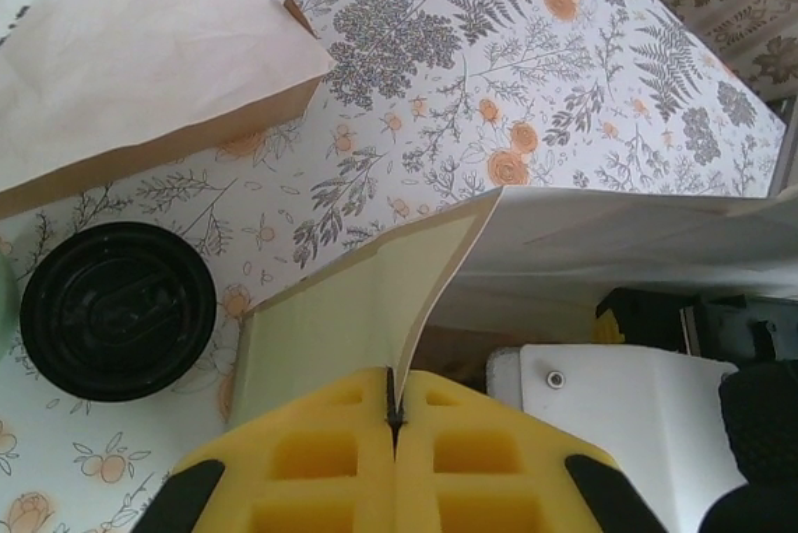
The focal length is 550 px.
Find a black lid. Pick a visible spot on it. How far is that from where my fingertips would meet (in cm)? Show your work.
Where the fingertips would meet: at (393, 397), depth ≈ 9.4 cm
Black lid: at (119, 305), depth ≈ 28.8 cm
Ahead = object depth - fingertip depth = 28.8 - 9.4 = 19.4 cm
Right of the fingertips ≈ -14.2 cm
Down from the fingertips ≈ 2.3 cm
Total distance = √(ahead² + right² + down²) = √(19.4² + (-14.2)² + 2.3²) = 24.2 cm
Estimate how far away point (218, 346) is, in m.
0.320
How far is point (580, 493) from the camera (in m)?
0.057
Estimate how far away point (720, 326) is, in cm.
18.4
